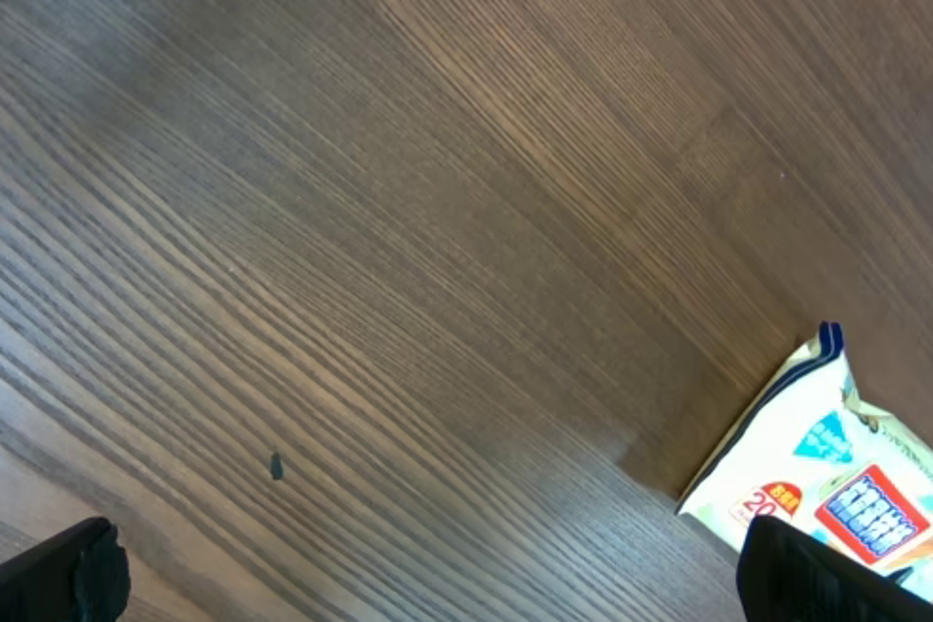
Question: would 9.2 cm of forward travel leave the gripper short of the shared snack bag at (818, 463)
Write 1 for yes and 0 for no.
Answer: 1

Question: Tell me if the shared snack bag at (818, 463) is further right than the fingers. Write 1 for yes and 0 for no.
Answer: 1

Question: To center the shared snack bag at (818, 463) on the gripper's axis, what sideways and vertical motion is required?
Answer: 21.8 cm right, 14.5 cm down

